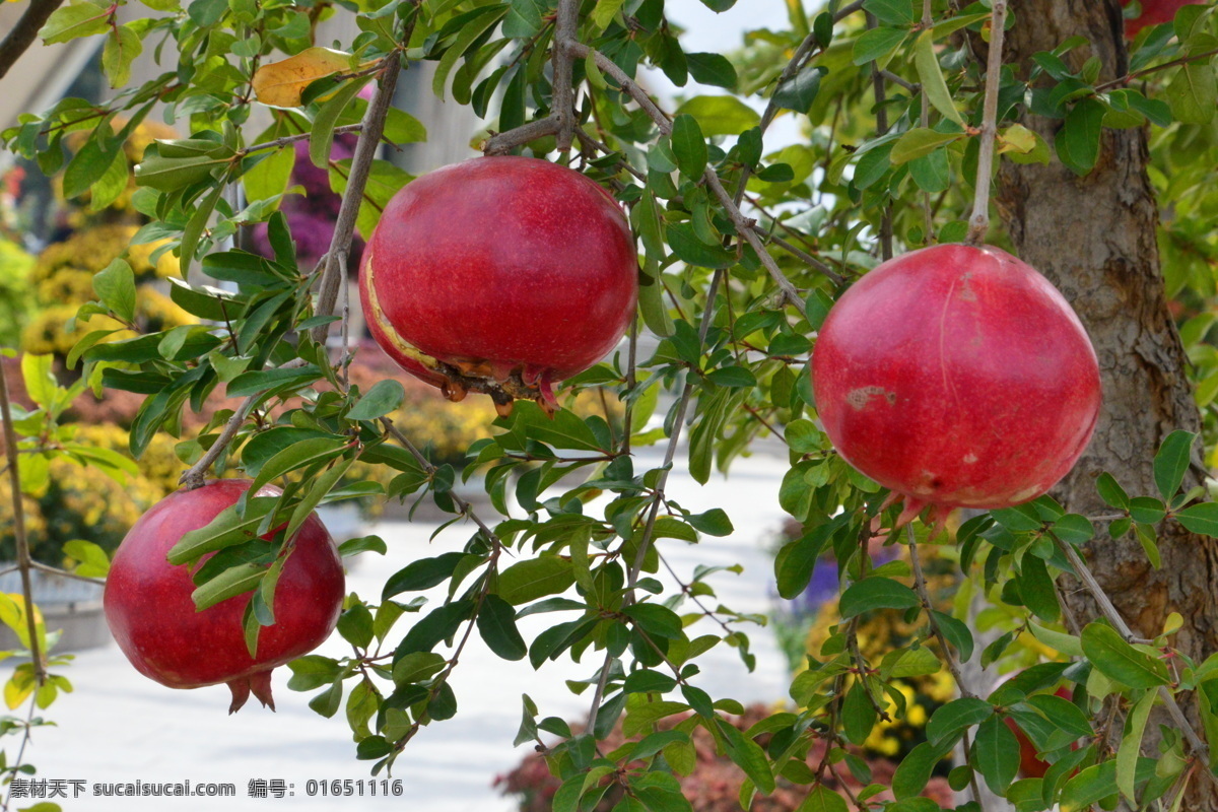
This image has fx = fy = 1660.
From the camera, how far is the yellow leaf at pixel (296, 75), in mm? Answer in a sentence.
Seen from the camera, the yellow leaf at pixel (296, 75) lies at a depth of 624 millimeters.
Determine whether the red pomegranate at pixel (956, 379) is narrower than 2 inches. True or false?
false
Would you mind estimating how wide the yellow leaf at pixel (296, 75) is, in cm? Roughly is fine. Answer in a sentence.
Measured across, the yellow leaf at pixel (296, 75) comes to 2 centimeters.
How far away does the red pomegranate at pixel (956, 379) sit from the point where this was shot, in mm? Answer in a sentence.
In this image, the depth of the red pomegranate at pixel (956, 379) is roughly 479 millimeters.
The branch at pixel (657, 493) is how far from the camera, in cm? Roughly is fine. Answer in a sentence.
In camera coordinates, the branch at pixel (657, 493) has a depth of 65 centimeters.
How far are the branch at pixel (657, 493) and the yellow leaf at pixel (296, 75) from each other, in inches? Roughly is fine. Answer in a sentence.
The estimated distance from the yellow leaf at pixel (296, 75) to the branch at pixel (657, 493) is 8 inches.
